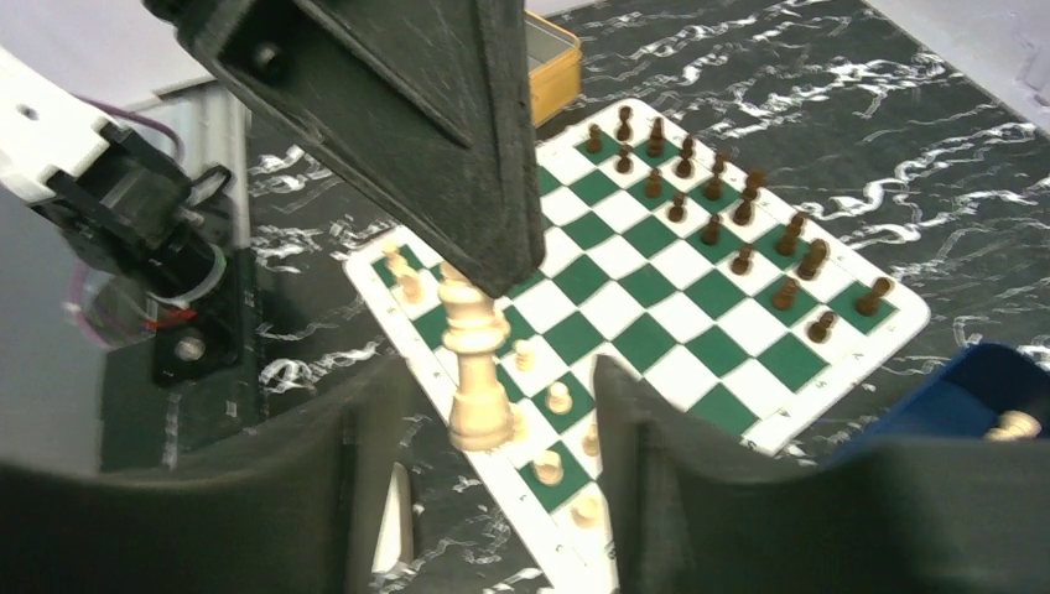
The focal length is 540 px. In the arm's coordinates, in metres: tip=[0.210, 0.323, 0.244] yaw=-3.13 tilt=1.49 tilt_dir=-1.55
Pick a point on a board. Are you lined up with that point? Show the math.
Board: pixel (635, 296)
Spot straight below the gripper: (497, 365)
Error right in the picture ≈ 0.073 m
Error up in the picture ≈ 0.174 m
Picture right, in the arm's axes = (cos(yaw), sin(yaw)) = (cos(-3.13), sin(-3.13)) = (-1.000, -0.012)
Picture up, in the arm's axes = (-sin(yaw), cos(yaw)) = (0.012, -1.000)
Move = error right × picture right + error up × picture up = 0.073 × (-1.000, -0.012) + 0.174 × (0.012, -1.000) = (-0.071, -0.175) m
Goal = tip + move = (0.210, 0.323) + (-0.071, -0.175) = (0.139, 0.148) m
Length of the move = √((-0.071)² + (-0.175)²) = 0.189 m
Lined up (within 0.02 m)? 0.189 ≥ 0.02, so no
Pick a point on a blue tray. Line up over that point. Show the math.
Blue tray: pixel (989, 383)
Spot straight below the gripper: (497, 365)
Error right in the picture ≈ 0.282 m
Error up in the picture ≈ 0.077 m (measured in the arm's xy plane; from this camera angle, the point appears below the landing spot)
Picture right, in the arm's axes = (cos(yaw), sin(yaw)) = (cos(-3.13), sin(-3.13)) = (-1.000, -0.012)
Picture up, in the arm's axes = (-sin(yaw), cos(yaw)) = (0.012, -1.000)
Move = error right × picture right + error up × picture up = 0.282 × (-1.000, -0.012) + 0.077 × (0.012, -1.000) = (-0.281, -0.080) m
Goal = tip + move = (0.210, 0.323) + (-0.281, -0.080) = (-0.071, 0.243) m
Length of the move = √((-0.281)² + (-0.080)²) = 0.292 m
Lined up before the move (within 0.02 m)? 0.292 ≥ 0.02, so no
